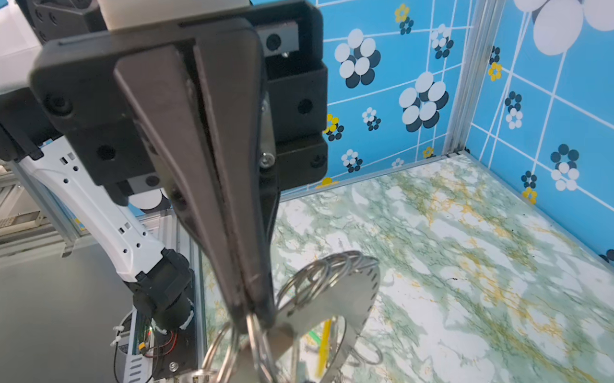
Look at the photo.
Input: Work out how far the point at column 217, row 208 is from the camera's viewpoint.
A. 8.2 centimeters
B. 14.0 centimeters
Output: A
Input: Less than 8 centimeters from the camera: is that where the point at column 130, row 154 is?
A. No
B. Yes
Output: A
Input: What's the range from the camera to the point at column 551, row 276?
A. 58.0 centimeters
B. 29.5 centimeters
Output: A
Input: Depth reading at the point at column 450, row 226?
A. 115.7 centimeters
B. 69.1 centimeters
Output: B
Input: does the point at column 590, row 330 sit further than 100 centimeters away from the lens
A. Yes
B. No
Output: B
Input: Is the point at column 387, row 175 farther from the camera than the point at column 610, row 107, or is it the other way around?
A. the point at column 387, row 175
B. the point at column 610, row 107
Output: A
